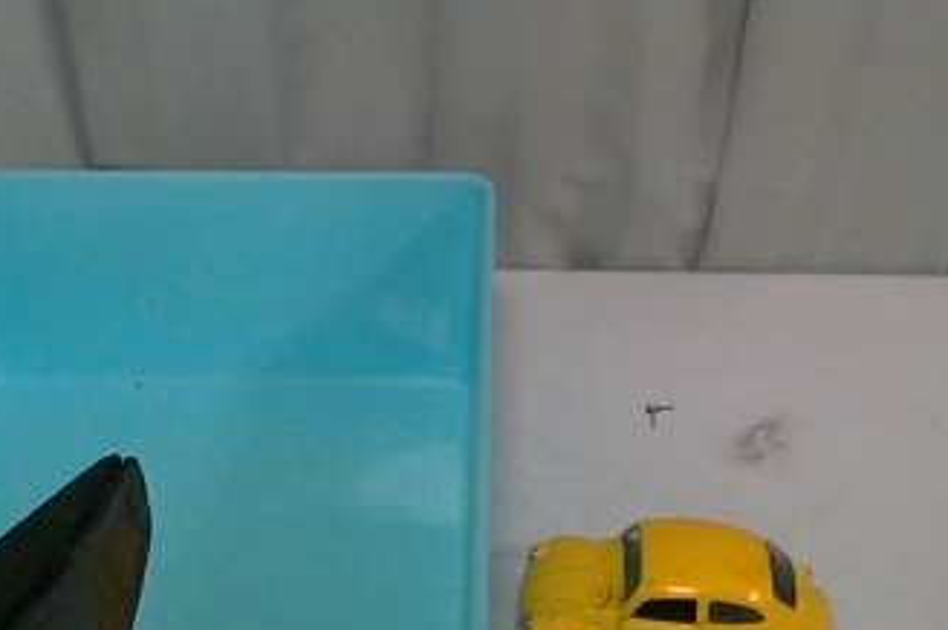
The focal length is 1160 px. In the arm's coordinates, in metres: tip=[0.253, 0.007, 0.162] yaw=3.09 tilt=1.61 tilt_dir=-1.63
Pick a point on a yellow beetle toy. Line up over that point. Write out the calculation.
Yellow beetle toy: at (680, 602)
Where the gripper would land: below the picture
Error right in the picture ≈ 0.057 m
Error up in the picture ≈ 0.188 m
Picture right, in the arm's axes = (cos(yaw), sin(yaw)) = (cos(3.09), sin(3.09)) = (-0.999, 0.052)
Picture up, in the arm's axes = (-sin(yaw), cos(yaw)) = (-0.052, -0.999)
Move = error right · picture right + error up · picture up = 0.057 · (-0.999, 0.052) + 0.188 · (-0.052, -0.999) = (-0.067, -0.185) m
Target = tip + move = (0.253, 0.007) + (-0.067, -0.185) = (0.186, -0.178) m
Distance to move = √((-0.067)² + (-0.185)²) = 0.197 m
Lined up before moving (within 0.02 m)? 0.197 ≥ 0.02, so no
